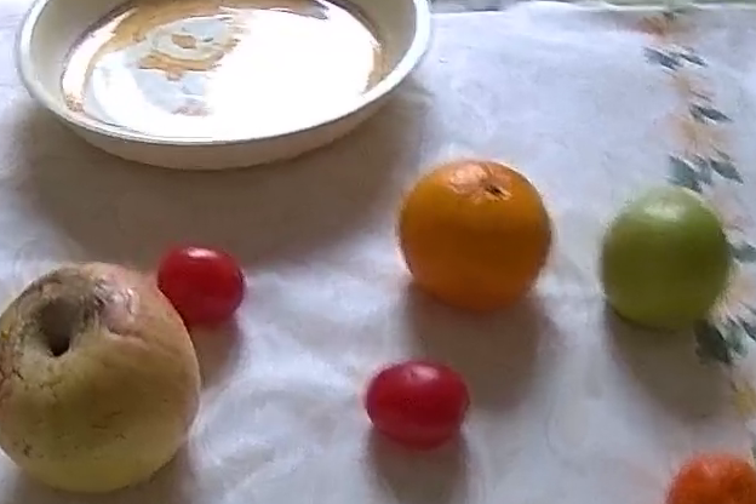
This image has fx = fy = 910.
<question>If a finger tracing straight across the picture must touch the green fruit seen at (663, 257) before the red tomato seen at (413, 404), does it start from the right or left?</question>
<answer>right</answer>
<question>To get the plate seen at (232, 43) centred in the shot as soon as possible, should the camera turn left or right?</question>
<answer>left</answer>
